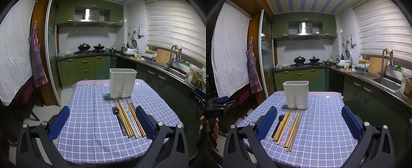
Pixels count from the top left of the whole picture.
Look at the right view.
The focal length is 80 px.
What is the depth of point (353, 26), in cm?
119.3
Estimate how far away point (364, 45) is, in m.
1.141
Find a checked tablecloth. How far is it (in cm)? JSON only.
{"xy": [321, 122], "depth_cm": 35.1}
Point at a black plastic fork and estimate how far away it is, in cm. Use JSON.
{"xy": [278, 124], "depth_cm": 34.0}
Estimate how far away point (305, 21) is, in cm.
166.7
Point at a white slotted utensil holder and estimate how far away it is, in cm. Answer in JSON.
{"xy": [296, 95], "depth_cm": 44.5}
